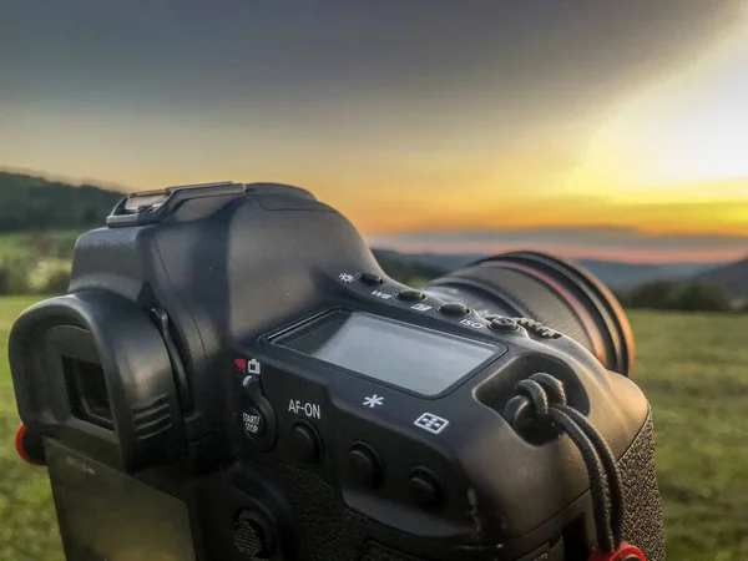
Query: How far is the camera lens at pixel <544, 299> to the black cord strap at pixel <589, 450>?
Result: 13.8 centimetres
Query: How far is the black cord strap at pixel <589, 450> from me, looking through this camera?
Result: 35.5 centimetres
